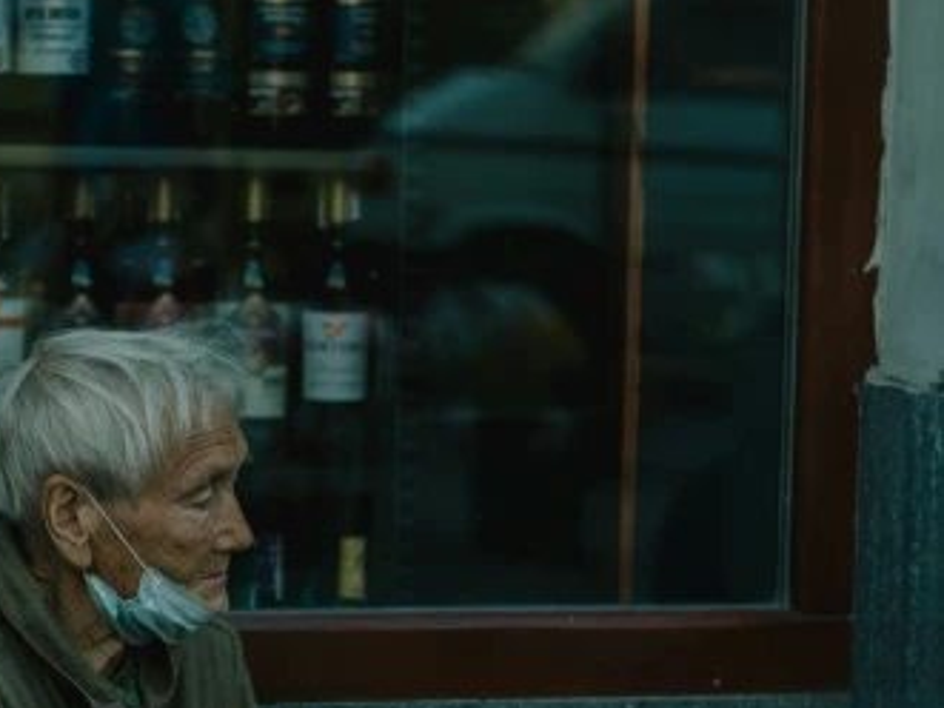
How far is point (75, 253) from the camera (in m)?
9.730
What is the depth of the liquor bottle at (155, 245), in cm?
978.3
